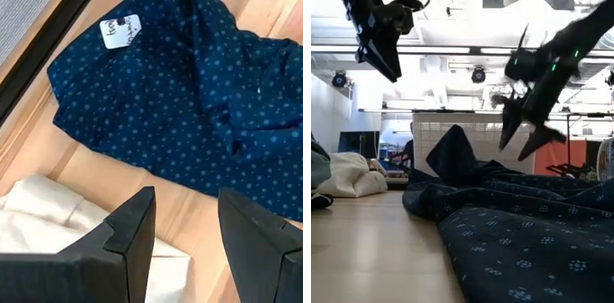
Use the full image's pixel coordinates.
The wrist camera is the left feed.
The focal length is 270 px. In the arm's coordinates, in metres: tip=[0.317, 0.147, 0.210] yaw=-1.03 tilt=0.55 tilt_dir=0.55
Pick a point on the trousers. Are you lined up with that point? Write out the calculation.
Trousers: at (273, 93)
Going straight down, the gripper lands at: (176, 207)
Offset right in the image: about 0.119 m
Offset up in the image: about 0.135 m
Image right, in the arm's axes = (cos(yaw), sin(yaw)) = (cos(-1.03), sin(-1.03)) = (0.515, -0.857)
Image up, in the arm's axes = (-sin(yaw), cos(yaw)) = (0.857, 0.515)
Move = offset right * image right + offset up * image up = 0.119 * (0.515, -0.857) + 0.135 * (0.857, 0.515) = (0.177, -0.032) m
New position = tip + move = (0.317, 0.147) + (0.177, -0.032) = (0.494, 0.115) m
Length of the move = sqrt(0.177^2 + (-0.032)^2) = 0.180 m
Lined up (within 0.02 m)? 0.180 >= 0.02, so no
